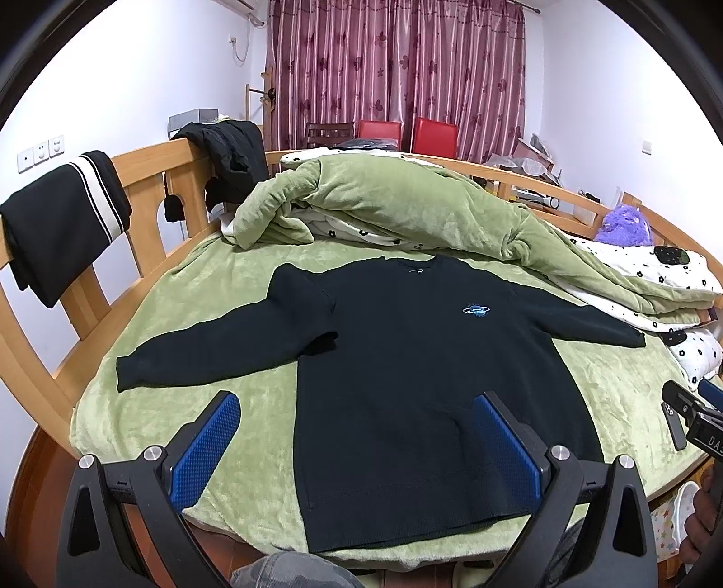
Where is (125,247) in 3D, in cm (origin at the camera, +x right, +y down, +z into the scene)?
(-60.8, -17.4, 52.4)

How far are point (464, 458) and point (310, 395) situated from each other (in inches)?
9.67

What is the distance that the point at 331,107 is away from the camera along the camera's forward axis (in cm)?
193.9

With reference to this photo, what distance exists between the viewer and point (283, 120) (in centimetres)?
205.0

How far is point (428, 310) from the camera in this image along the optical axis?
595mm

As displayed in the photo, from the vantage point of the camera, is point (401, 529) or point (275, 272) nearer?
point (401, 529)

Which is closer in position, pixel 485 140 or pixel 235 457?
pixel 235 457

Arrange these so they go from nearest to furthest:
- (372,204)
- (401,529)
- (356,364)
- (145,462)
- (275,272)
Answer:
(145,462) < (401,529) < (356,364) < (275,272) < (372,204)

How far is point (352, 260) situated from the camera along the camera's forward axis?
2.537ft

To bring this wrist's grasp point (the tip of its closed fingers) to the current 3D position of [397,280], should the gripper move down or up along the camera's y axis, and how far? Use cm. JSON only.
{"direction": "up", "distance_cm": 11.7}

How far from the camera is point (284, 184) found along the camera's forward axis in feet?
2.389

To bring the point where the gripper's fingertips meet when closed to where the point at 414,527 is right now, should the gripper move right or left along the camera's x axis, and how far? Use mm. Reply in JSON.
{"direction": "right", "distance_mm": 68}

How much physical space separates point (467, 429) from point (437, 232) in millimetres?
581

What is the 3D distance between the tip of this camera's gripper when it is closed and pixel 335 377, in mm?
321

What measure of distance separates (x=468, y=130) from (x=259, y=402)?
2.655 m

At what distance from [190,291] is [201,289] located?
3.3 centimetres

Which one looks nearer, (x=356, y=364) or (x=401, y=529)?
(x=401, y=529)

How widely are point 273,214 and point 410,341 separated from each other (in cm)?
56.5

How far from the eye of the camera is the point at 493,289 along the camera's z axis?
67.2cm

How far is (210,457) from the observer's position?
0.280 ft

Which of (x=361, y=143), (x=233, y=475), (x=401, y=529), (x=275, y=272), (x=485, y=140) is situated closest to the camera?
(x=401, y=529)

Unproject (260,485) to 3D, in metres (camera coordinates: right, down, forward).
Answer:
(-0.124, 0.218, 0.290)

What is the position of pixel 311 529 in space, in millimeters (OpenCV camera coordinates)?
(-55, 255, 252)

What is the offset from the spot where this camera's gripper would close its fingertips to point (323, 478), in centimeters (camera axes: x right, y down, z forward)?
(-4.3, 17.3, 17.5)

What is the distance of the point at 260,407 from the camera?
1.267 feet

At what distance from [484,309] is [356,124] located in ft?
7.108

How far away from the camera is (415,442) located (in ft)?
1.154
